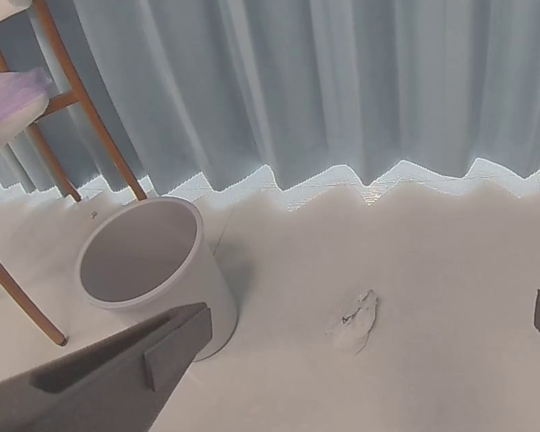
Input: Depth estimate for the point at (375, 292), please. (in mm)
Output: 632
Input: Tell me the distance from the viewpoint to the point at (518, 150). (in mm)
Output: 691
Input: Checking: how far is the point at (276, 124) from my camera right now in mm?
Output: 833
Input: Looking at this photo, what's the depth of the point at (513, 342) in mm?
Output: 486
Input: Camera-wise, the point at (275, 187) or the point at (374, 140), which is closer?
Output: point at (374, 140)
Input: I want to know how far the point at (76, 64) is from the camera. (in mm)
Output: 766
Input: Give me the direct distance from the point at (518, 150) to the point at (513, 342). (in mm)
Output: 470
